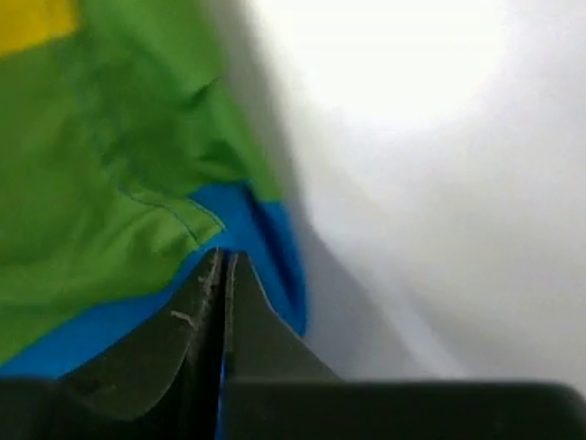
In this image, the depth of the point at x=267, y=308 is roughly 0.108 m.
The shorts near x=4, y=202 is at a depth of 0.175 m.
Measured from the camera, the point at x=472, y=108 is 0.158 m away.
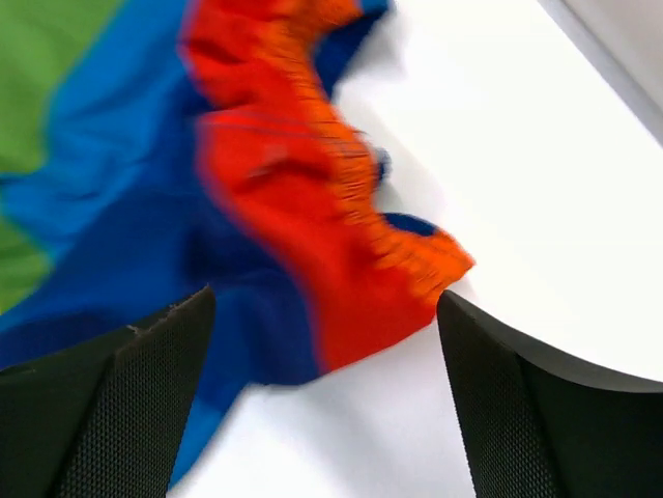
In this image, the depth of the red-orange waistband near x=355, y=192 is roughly 0.223 m.
The point at x=336, y=461 is at a depth of 0.281 m.
Measured from the camera, the point at x=97, y=460 is 0.080 m away.
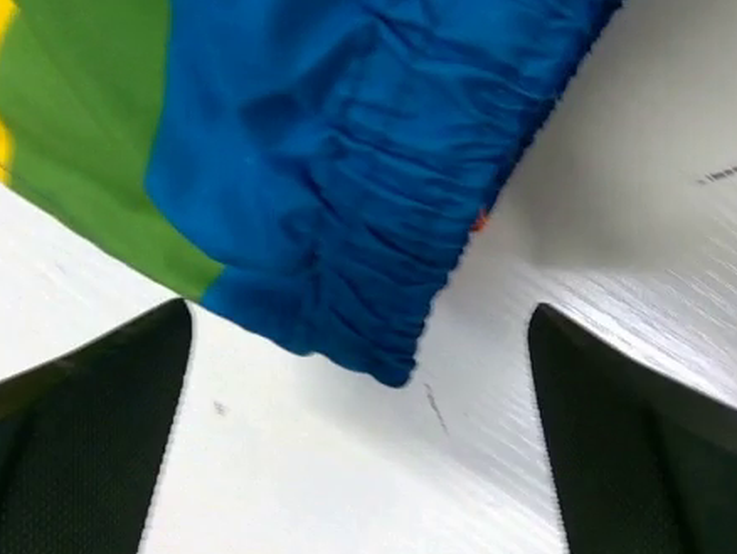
In this image, the depth of the point at x=450, y=334 is roughly 0.182 m.
The point at x=91, y=42 is at a depth of 0.163 m.
Measured from the camera, the point at x=520, y=426 is 0.190 m away.
